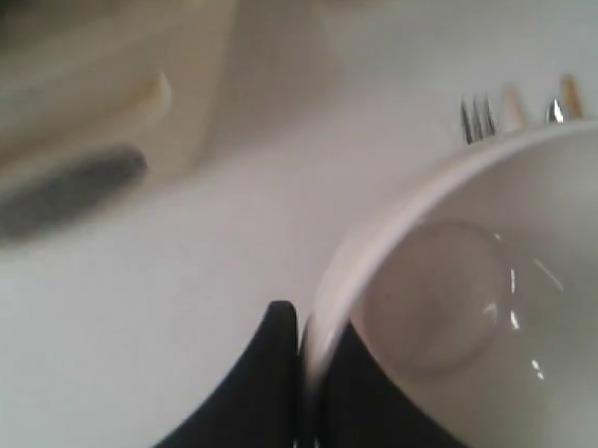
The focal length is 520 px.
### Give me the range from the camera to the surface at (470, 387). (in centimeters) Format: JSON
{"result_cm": 15.6}

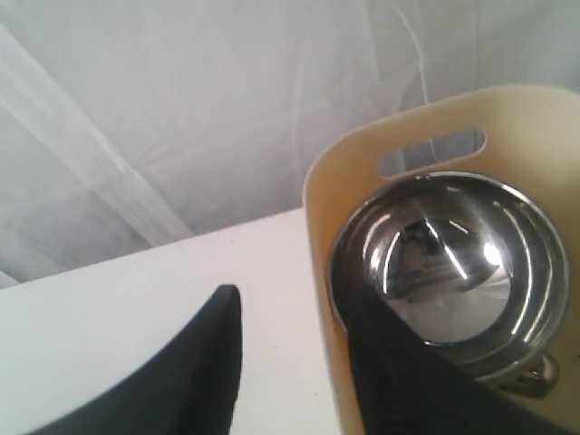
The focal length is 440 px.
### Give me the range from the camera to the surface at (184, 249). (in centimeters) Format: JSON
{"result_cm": 47.0}

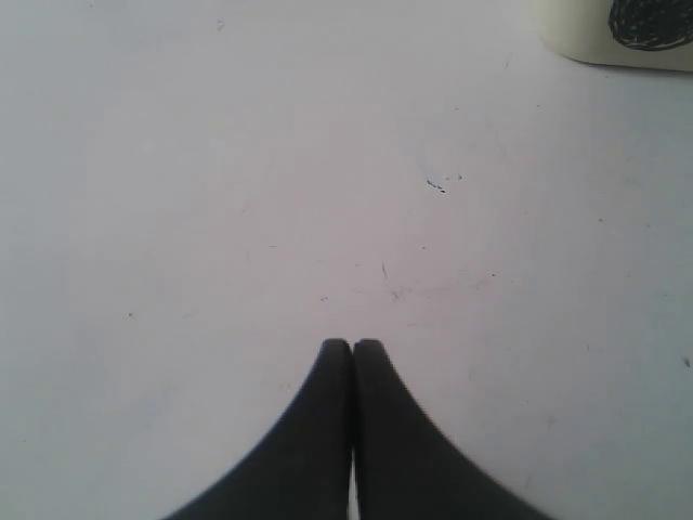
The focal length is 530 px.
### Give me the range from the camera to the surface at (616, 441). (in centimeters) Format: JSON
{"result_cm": 21.1}

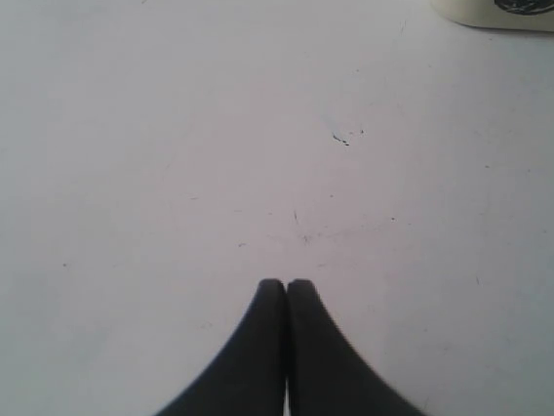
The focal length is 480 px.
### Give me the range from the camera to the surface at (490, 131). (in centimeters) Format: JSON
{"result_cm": 31.1}

